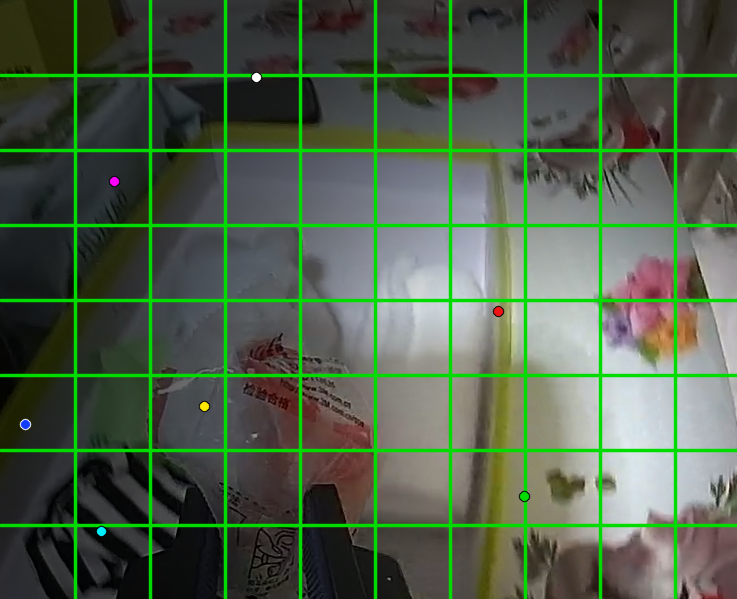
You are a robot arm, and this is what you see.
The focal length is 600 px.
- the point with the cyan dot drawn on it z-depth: 138 mm
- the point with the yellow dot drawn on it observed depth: 115 mm
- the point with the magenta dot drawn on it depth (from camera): 244 mm
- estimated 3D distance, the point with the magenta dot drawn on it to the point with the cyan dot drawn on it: 161 mm
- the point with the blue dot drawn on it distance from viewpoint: 174 mm
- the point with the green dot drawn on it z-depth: 188 mm
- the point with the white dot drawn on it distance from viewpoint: 441 mm
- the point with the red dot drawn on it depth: 211 mm
